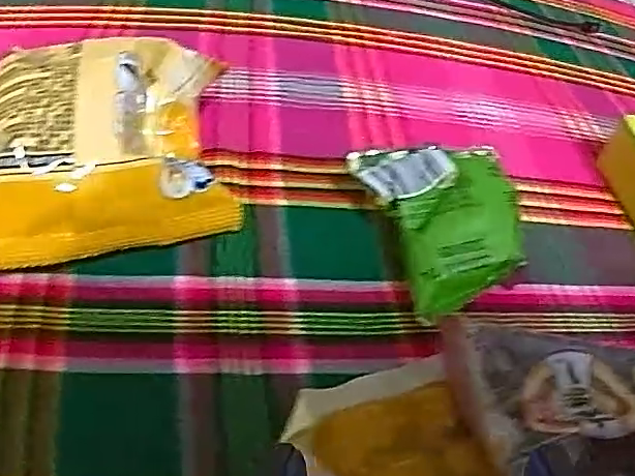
In terms of width, is the green packet @ <451, 228> smaller than 11 centimeters? Yes.
Moving the yellow chip bag @ <84, 166> toward the green packet @ <451, 228>: is that a move to the left or to the right in this view? Right.
As seen in the frame, should the dark cookie packet @ <591, 414> be carried up or down to reach the yellow chip bag @ <84, 166>? Up.
Is the dark cookie packet @ <591, 414> down or up from the green packet @ <451, 228>, going by the image? Down.
To put the dark cookie packet @ <591, 414> where the green packet @ <451, 228> is, should it go right or left in the photo? Left.
